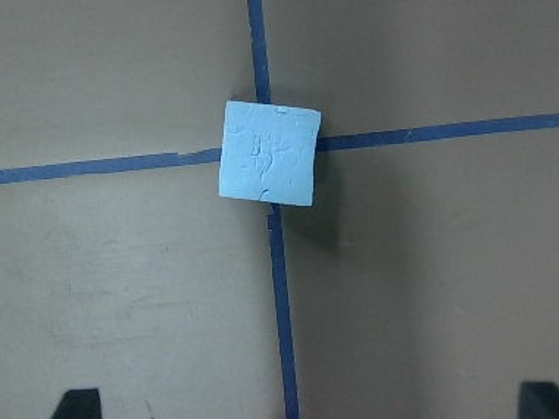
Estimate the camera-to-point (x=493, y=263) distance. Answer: around 50.7cm
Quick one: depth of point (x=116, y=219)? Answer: around 48.3cm
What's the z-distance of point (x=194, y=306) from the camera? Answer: around 49.9cm
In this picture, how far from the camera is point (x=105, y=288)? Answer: around 49.2cm
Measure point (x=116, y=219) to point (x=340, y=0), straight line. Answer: around 22.0cm
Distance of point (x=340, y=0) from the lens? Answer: around 46.4cm
